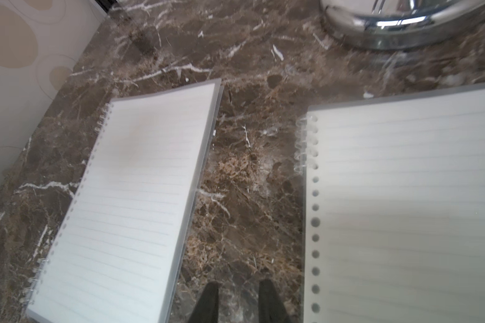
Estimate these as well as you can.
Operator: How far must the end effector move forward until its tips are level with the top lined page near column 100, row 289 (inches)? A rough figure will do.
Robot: Roughly 3 in.
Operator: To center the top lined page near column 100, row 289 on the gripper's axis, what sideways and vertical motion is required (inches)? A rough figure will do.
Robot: It's 5 in to the left and 4 in down.
